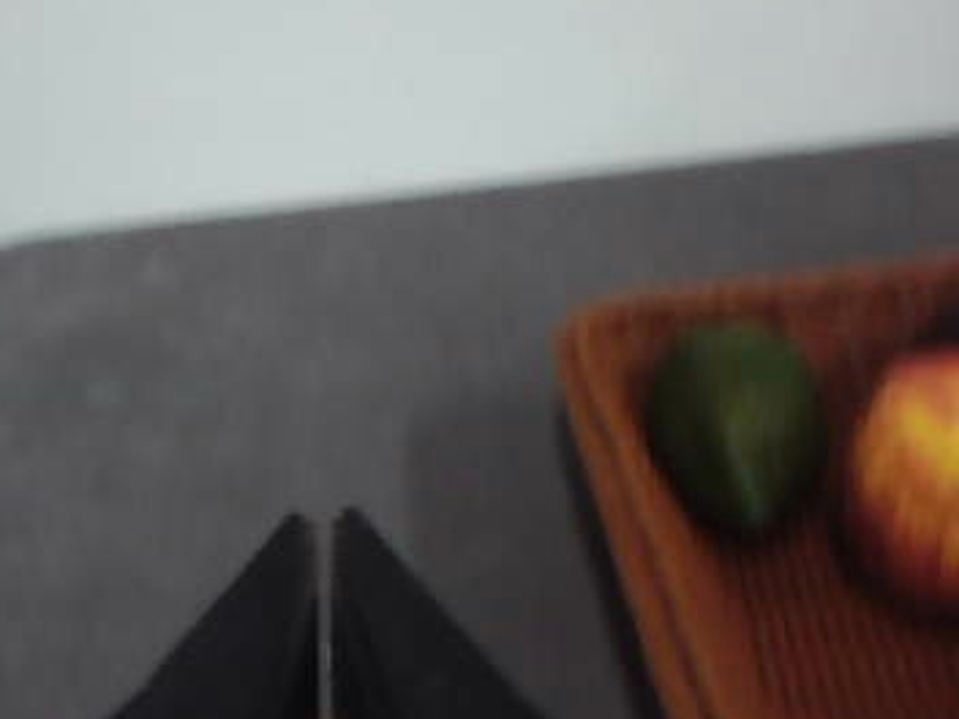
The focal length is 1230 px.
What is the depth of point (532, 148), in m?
0.737
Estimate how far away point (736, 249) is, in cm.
62.7
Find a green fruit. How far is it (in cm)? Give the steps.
Location: (736, 423)
Endpoints: (734, 322), (734, 537)
Span in the image = 537 − 322 = 215 px
Real span ≈ 7.2 cm
Depth = focal length × real span ÷ span in the image = 1230 × 7.2 ÷ 215 = 41.2 cm
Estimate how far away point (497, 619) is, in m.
0.401
